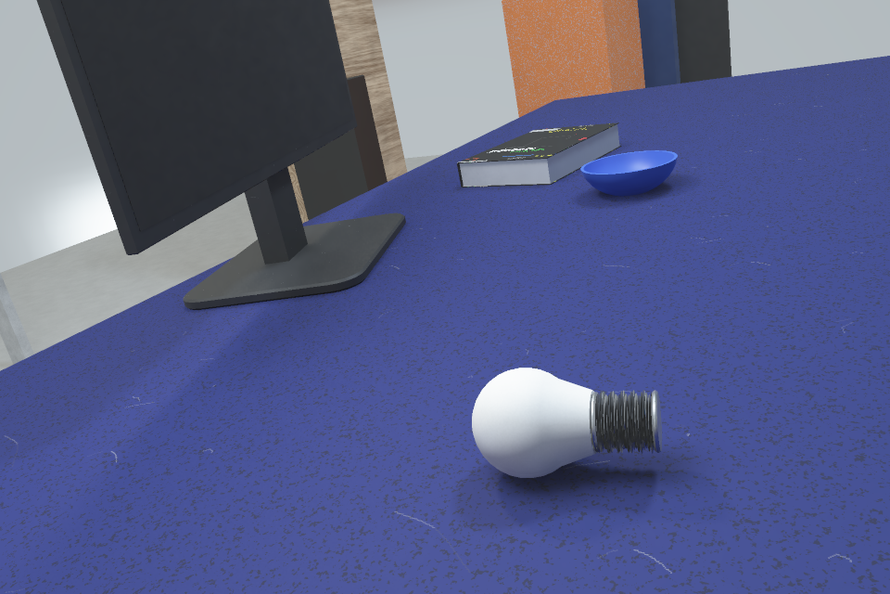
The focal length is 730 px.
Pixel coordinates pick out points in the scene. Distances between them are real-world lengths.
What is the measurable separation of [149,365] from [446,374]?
0.24m

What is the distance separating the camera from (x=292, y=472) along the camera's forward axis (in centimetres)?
35.3

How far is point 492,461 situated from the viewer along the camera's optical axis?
0.989 feet

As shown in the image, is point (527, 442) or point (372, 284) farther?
point (372, 284)

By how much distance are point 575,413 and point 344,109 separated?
2.202 ft

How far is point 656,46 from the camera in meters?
3.14

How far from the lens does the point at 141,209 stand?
0.46 m

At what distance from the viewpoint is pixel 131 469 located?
1.271 ft

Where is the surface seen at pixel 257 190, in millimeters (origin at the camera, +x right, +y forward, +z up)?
(-173, 669, 98)

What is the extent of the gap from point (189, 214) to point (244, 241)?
12.166ft

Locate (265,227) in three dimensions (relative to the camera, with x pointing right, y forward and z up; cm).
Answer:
(-16.8, 68.2, 6.5)

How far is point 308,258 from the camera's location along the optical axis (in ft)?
2.25

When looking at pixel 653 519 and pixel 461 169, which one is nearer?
pixel 653 519

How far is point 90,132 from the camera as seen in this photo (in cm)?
42.3

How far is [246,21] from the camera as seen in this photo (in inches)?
25.12

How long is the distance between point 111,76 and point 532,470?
34.7 cm

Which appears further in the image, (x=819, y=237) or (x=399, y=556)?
(x=819, y=237)
